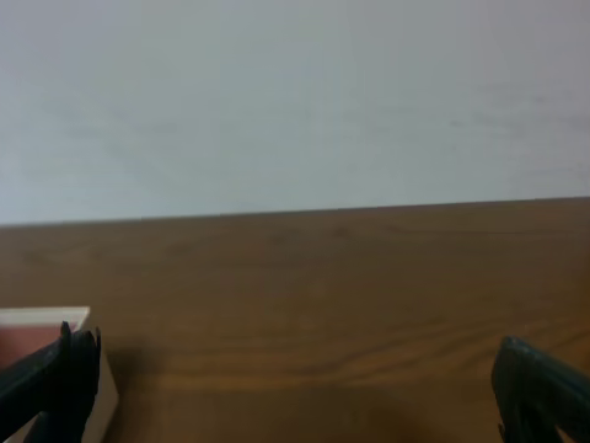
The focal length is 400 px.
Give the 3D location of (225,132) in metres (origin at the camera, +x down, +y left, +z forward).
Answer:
(-0.130, 0.101, 0.581)

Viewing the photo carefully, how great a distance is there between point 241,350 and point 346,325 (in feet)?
0.340

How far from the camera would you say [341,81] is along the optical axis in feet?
1.821

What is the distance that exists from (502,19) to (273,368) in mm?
528

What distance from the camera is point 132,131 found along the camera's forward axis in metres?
0.576

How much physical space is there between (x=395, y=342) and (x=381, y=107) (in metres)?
0.345

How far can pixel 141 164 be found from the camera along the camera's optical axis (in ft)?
1.962

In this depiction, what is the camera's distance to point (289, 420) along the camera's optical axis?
29.9 centimetres

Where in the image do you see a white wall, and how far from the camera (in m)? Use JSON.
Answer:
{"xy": [273, 100], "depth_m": 0.563}

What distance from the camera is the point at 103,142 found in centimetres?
58.2

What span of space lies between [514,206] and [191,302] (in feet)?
1.681

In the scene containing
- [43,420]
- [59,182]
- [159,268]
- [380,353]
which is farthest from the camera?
[59,182]

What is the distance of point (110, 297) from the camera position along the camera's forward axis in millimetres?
444

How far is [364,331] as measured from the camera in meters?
0.381

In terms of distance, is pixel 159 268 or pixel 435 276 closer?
pixel 435 276

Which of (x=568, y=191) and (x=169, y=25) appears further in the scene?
(x=568, y=191)

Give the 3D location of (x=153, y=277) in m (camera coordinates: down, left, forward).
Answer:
(0.067, 0.170, 0.477)

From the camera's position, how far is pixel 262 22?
0.519 m
